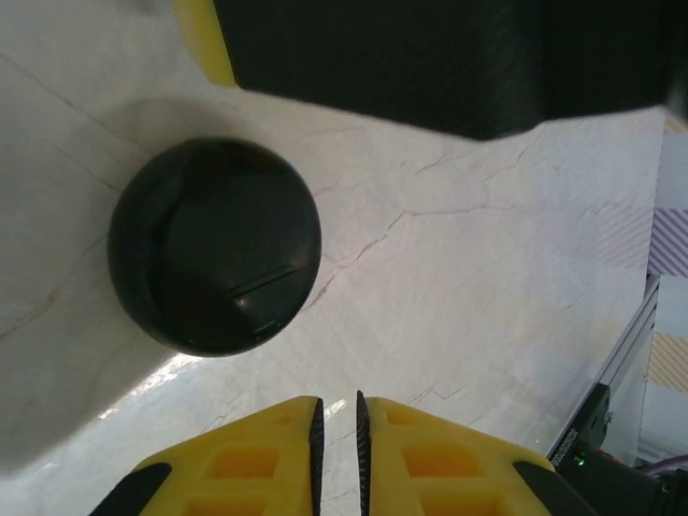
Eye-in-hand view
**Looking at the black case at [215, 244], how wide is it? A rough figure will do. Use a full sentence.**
Side to side, the width of the black case at [215, 244] is about 5 cm.

